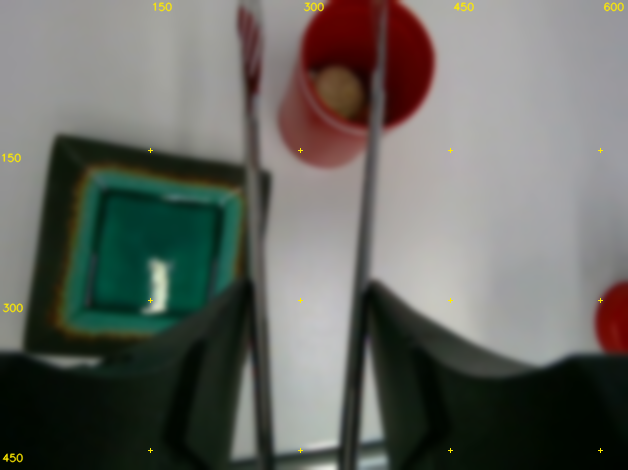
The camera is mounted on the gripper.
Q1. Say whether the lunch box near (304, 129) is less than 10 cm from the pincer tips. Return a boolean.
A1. false

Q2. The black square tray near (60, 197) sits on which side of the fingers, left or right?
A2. left

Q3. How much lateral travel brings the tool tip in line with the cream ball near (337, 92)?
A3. right 2.2 cm

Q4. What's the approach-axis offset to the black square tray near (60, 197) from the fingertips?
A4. 17.7 cm

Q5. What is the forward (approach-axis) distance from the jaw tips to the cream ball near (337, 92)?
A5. 26.6 cm

